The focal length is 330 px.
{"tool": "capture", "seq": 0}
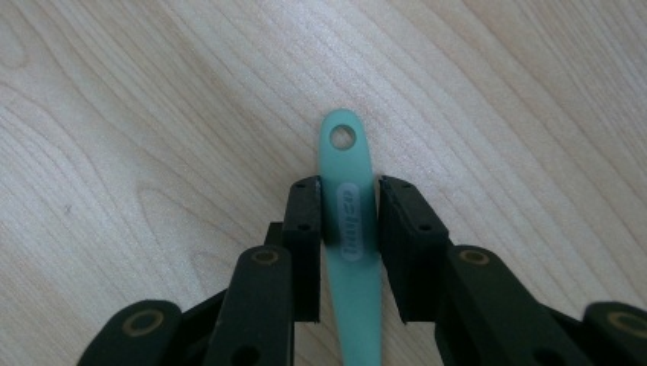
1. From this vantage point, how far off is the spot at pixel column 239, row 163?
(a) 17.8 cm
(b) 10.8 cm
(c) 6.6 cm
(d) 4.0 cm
(b) 10.8 cm
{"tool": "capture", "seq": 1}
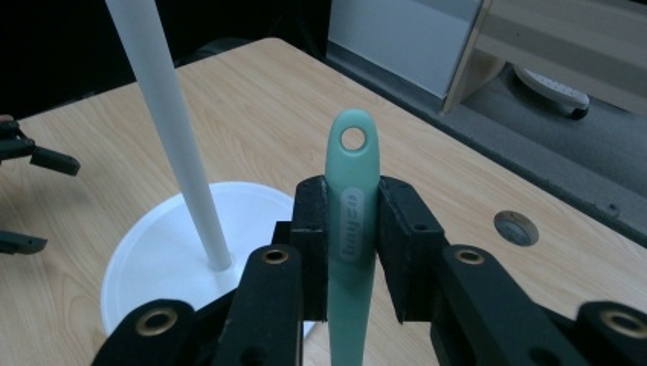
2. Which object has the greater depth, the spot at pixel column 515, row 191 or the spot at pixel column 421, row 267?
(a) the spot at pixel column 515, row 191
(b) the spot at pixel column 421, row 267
(a) the spot at pixel column 515, row 191
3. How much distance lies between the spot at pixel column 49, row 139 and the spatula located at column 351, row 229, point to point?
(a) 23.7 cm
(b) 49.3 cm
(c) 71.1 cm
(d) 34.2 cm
(b) 49.3 cm
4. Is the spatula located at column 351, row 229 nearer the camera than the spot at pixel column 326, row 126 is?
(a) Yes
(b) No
(a) Yes
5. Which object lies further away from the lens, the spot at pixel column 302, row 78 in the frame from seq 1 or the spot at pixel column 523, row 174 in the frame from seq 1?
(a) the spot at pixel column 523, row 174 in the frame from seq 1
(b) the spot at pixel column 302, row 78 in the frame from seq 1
(a) the spot at pixel column 523, row 174 in the frame from seq 1
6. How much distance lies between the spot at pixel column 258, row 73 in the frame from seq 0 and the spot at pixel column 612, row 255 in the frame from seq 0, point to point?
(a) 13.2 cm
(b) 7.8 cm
(a) 13.2 cm
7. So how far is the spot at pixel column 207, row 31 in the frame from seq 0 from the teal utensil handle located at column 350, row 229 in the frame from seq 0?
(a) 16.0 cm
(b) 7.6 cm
(b) 7.6 cm
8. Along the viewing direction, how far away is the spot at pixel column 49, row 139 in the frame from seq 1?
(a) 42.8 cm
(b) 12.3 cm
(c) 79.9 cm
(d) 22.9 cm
(a) 42.8 cm
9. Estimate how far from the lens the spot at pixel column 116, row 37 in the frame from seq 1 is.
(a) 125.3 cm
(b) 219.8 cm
(a) 125.3 cm
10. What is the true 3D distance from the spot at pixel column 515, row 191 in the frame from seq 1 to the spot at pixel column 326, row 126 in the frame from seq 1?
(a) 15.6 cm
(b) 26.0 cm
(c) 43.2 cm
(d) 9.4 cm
(b) 26.0 cm
